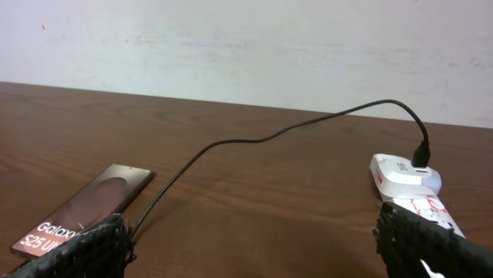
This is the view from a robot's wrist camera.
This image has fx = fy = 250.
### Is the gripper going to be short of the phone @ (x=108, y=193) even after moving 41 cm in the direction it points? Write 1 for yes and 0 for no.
0

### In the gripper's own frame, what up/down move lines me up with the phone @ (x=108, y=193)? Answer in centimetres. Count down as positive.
13.4

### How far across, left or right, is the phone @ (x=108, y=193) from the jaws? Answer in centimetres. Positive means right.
-18.2

